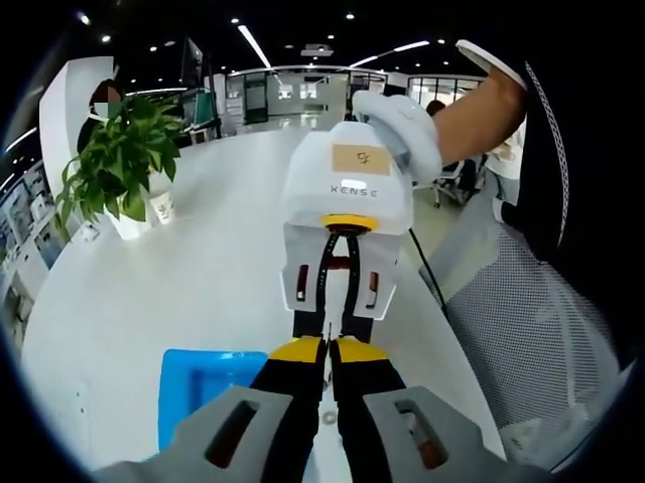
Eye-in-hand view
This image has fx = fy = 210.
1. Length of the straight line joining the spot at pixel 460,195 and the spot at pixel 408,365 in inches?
They're about 97.8 in apart.
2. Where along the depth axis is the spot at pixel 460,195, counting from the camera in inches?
82.3 in.
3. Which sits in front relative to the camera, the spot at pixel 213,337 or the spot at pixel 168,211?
The spot at pixel 213,337.
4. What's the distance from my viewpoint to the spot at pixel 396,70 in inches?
It's about 169.5 in away.
